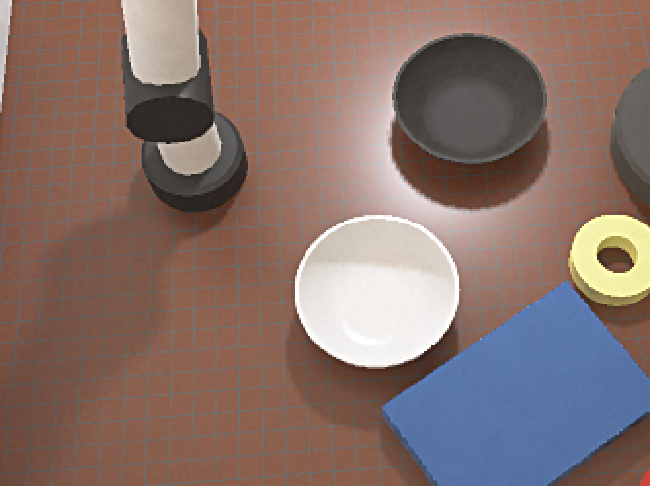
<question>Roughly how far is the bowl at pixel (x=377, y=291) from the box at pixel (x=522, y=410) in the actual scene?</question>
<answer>~14.6 centimeters</answer>
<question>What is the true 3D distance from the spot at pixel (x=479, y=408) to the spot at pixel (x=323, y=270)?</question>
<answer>~16.1 centimeters</answer>
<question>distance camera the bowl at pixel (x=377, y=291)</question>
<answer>~85.3 centimeters</answer>
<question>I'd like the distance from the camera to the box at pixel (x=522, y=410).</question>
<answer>~78.4 centimeters</answer>
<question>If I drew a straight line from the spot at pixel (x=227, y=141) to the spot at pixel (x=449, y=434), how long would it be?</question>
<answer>~28.9 centimeters</answer>
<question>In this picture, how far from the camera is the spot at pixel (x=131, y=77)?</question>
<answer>~77.8 centimeters</answer>
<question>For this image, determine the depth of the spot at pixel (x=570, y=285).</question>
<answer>~82.3 centimeters</answer>
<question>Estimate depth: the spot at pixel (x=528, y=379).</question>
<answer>~79.4 centimeters</answer>
